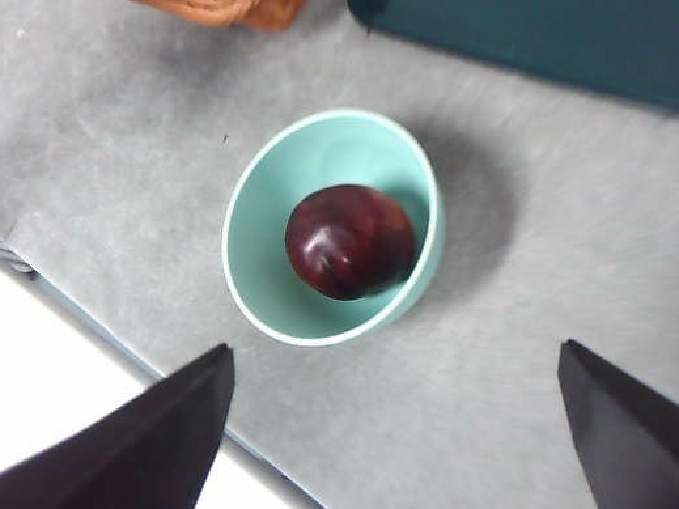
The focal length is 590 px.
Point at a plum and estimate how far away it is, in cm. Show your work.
Position in the image: (351, 242)
Opposite edges: (289, 260), (410, 220)
Size in pixels = √((410 - 289)² + (260 - 220)²) = 127 px
Physical size ≈ 6.4 cm
Depth = focal length · physical size / size in pixels = 590 · 6.4 / 127 = 29.7 cm
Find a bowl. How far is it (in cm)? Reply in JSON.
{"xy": [259, 189], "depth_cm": 31.8}
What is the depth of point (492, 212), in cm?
31.4
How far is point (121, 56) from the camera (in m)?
0.482
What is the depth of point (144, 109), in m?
0.451
